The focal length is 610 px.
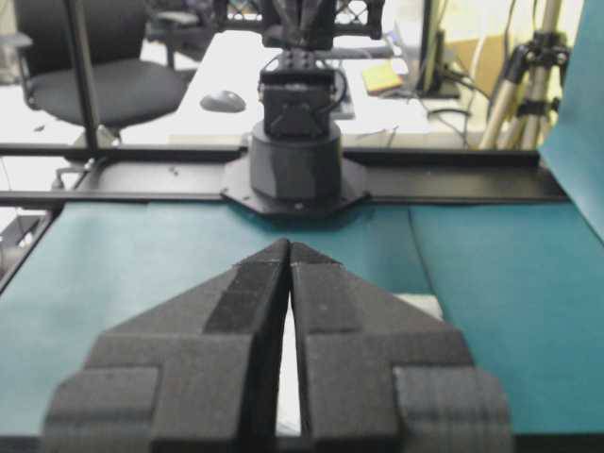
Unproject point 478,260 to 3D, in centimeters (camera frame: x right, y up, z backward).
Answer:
(20.4, -2.9, -69.5)

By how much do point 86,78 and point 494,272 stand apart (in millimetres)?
628

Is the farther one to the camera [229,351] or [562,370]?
[562,370]

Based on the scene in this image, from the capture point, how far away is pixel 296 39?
67.0 cm

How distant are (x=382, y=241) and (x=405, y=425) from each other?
658mm

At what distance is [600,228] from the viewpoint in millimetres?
741

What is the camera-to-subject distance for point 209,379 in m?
0.086

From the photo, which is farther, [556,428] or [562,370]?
[562,370]

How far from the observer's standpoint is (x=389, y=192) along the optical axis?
0.839 m

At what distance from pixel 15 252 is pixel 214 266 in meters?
0.234

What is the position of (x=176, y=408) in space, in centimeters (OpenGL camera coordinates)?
(-1.6, -2.2, -7.9)

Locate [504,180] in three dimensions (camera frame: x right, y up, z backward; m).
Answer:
(0.293, 0.078, -0.871)

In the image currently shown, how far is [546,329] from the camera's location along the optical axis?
0.592 meters

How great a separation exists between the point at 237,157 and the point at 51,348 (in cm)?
44.9

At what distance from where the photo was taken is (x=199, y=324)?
9.5 cm

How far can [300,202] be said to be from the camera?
773 millimetres

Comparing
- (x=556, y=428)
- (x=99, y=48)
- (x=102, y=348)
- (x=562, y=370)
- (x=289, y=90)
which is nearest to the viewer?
(x=102, y=348)

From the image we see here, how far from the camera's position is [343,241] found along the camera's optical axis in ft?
2.393

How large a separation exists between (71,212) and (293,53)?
348 millimetres

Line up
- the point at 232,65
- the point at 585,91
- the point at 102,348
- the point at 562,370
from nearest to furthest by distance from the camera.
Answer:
the point at 102,348 → the point at 562,370 → the point at 585,91 → the point at 232,65

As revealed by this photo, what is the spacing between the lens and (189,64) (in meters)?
2.981

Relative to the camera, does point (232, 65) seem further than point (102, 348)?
Yes

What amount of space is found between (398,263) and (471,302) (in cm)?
9.6
